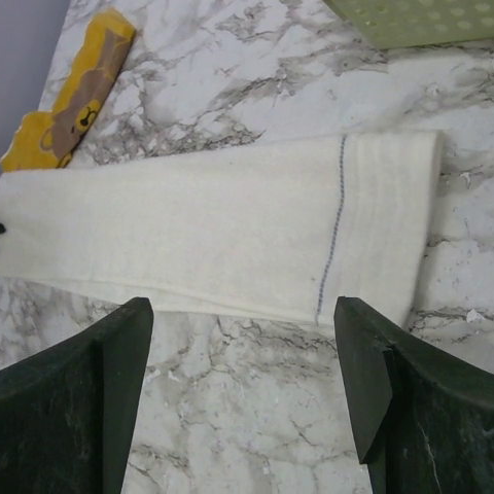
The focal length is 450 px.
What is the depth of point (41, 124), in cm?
65.6
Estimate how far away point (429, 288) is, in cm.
29.2
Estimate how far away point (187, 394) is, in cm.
40.8
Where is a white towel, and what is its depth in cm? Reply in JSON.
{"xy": [250, 231], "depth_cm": 39.7}
